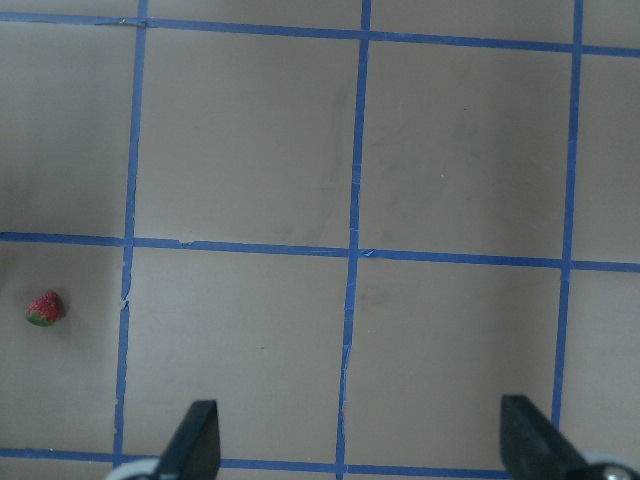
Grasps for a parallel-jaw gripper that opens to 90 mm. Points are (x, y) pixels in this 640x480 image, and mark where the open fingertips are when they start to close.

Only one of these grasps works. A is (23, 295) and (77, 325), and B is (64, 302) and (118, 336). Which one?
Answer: A

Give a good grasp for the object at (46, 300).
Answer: [[43, 284], [57, 333]]

